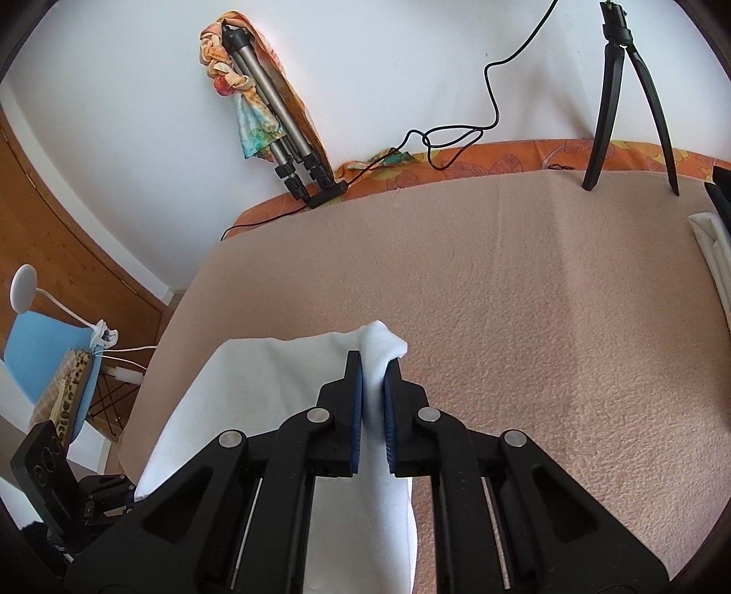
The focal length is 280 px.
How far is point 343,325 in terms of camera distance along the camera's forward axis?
0.763 ft

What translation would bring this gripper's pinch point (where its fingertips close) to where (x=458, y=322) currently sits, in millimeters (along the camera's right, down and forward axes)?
(62, -13, 60)

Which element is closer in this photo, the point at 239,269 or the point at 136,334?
the point at 239,269

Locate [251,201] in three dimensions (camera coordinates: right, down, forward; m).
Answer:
(-0.256, -0.194, 0.567)

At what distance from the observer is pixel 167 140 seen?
1.484 feet

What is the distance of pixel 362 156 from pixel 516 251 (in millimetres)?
296

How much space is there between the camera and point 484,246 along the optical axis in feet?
0.723

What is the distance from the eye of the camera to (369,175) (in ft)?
1.273

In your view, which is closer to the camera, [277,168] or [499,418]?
[499,418]

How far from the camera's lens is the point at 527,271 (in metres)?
0.187

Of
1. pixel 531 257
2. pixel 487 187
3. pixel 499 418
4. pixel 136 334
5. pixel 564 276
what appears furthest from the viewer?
pixel 136 334

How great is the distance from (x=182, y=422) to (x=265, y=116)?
364mm

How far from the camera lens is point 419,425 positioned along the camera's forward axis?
72mm

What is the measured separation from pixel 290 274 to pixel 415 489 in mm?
259

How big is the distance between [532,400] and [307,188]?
0.425 metres

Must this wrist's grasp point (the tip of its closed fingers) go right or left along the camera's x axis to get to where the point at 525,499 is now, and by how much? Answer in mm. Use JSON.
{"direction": "right", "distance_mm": 33}

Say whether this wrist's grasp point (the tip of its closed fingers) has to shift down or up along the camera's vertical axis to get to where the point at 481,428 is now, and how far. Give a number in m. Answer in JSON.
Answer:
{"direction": "down", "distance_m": 0.044}

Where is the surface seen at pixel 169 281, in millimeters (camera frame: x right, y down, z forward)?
(-1097, -39, 1278)

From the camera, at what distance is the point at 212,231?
724 millimetres

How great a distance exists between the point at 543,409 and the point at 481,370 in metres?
0.048

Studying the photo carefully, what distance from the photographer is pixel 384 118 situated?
34.1cm

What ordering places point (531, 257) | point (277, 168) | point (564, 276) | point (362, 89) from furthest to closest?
point (277, 168)
point (362, 89)
point (531, 257)
point (564, 276)

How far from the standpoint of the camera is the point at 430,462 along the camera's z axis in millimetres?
63

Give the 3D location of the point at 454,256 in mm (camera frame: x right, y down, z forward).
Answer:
(72, -27, 227)

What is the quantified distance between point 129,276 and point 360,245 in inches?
63.27

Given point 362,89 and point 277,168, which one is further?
point 277,168

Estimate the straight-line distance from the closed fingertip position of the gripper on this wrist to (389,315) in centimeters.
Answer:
9.3
